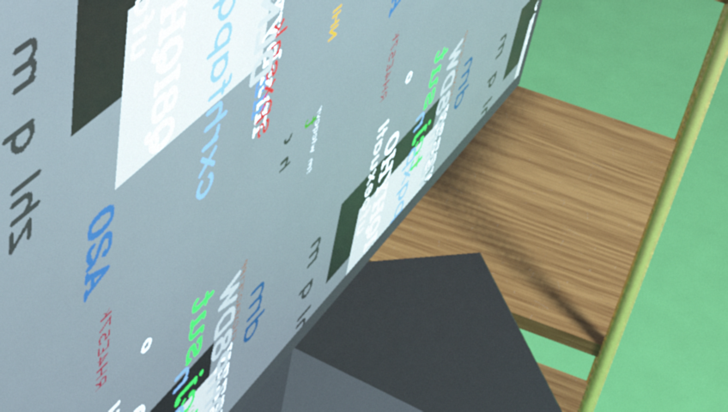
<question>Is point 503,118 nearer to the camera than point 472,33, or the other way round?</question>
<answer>Measured from the camera, the closer of point 472,33 and point 503,118 is point 472,33.</answer>
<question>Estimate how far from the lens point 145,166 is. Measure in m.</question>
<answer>In camera coordinates, point 145,166 has a depth of 0.419 meters.</answer>
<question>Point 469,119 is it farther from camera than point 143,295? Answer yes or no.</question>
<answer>Yes</answer>
